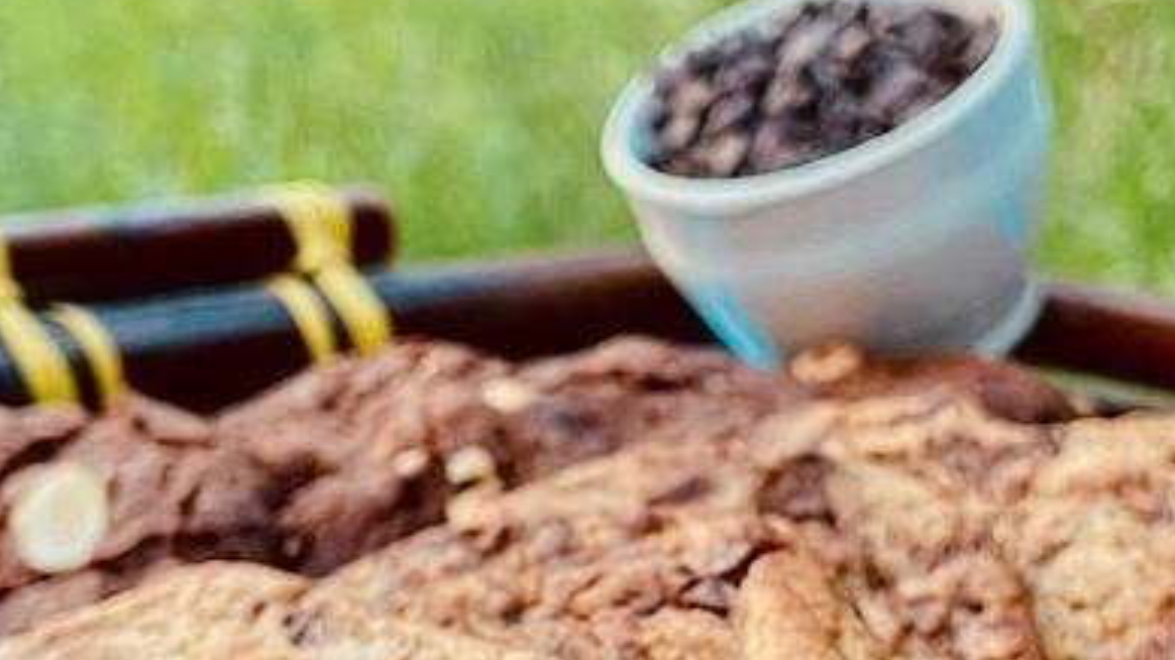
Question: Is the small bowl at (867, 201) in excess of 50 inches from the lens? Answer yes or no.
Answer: No

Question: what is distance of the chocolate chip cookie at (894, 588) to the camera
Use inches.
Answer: Its depth is about 17.2 inches.

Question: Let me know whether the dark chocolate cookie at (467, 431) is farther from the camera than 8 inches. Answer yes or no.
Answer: Yes

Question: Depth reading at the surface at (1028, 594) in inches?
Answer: Its depth is about 17.2 inches.

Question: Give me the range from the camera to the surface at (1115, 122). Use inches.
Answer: I'd say 30.4 inches.

